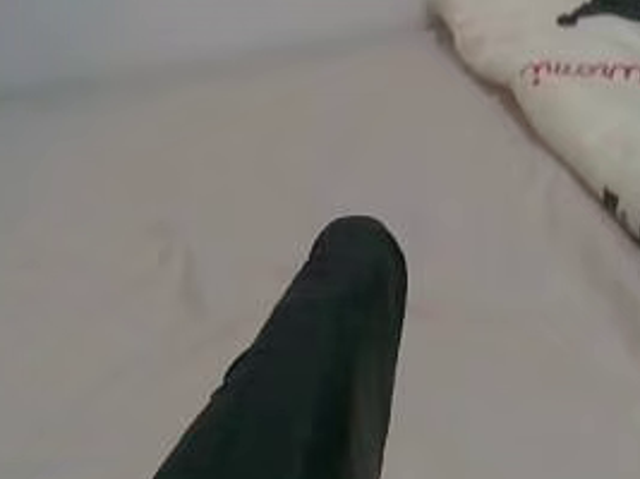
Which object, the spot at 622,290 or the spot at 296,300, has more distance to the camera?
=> The spot at 622,290 is further.
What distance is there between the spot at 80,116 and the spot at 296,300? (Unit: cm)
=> They're about 89.5 cm apart.
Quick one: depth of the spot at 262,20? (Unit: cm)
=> The spot at 262,20 sits about 99.8 cm away.
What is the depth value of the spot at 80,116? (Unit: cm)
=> I'd estimate 94.8 cm.
